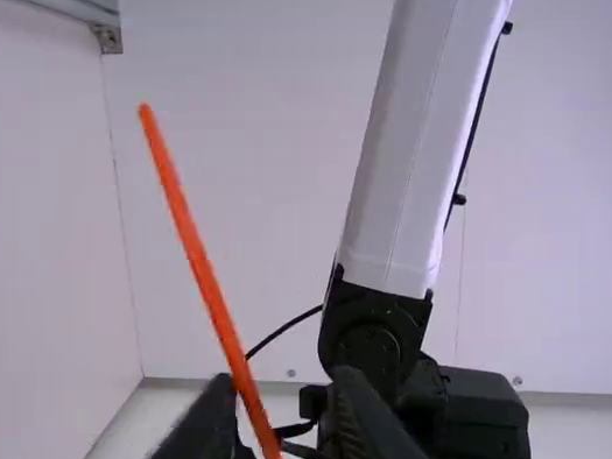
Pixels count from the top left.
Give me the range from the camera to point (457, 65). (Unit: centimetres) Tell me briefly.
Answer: The z-distance from the camera to point (457, 65) is 23.1 centimetres.
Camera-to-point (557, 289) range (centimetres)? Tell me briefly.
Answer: The range from the camera to point (557, 289) is 77.7 centimetres.
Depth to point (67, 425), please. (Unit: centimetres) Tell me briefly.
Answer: The depth of point (67, 425) is 65.1 centimetres.
